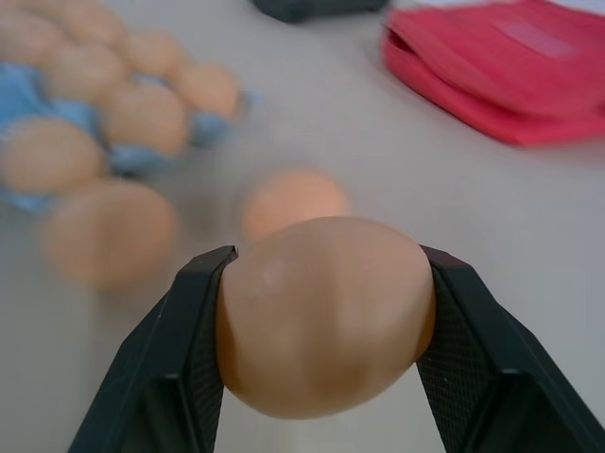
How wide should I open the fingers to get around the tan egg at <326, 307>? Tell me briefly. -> The tan egg at <326, 307> has a width of 4.3 cm.
